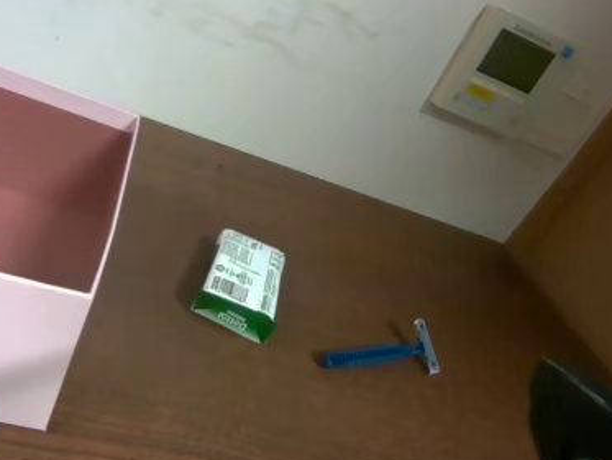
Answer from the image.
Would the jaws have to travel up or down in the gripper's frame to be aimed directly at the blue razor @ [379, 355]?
down
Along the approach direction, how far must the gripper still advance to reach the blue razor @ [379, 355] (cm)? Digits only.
24.9
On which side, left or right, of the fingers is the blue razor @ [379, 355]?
right
